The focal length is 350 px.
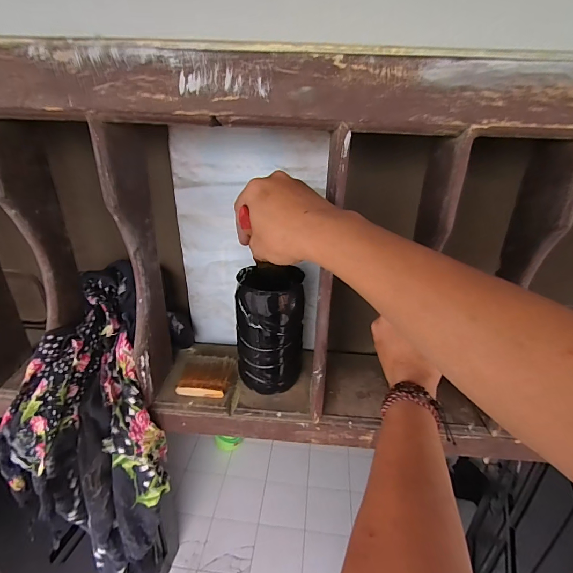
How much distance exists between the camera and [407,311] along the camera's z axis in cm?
21.7

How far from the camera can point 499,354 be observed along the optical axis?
187mm

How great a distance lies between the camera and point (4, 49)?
11.25 inches

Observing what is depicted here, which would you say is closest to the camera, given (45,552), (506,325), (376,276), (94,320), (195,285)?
(506,325)

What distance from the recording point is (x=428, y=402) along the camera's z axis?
311mm

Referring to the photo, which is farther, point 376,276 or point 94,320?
point 94,320

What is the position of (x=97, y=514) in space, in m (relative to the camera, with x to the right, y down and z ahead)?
(-0.227, 0.274, 0.420)

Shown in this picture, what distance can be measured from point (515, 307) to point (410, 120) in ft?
0.565

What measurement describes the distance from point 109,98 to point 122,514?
18.47 inches

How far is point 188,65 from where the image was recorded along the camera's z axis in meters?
0.278

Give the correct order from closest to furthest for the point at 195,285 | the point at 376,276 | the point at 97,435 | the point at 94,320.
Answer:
the point at 376,276
the point at 97,435
the point at 94,320
the point at 195,285

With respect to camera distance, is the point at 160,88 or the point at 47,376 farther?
the point at 47,376

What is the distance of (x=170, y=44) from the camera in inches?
10.82

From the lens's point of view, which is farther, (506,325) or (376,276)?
(376,276)

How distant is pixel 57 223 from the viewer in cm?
40.9

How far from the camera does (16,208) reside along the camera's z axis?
35.4 cm

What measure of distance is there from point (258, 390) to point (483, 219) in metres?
0.346

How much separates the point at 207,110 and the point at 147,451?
0.383 meters

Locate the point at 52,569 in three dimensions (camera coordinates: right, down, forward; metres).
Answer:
(-0.758, 0.916, 1.130)

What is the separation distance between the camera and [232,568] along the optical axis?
1985 mm

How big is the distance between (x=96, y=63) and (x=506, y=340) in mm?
356

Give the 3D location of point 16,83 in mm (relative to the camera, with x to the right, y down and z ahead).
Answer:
(-227, -170, 294)

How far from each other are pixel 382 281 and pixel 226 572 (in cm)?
241.4
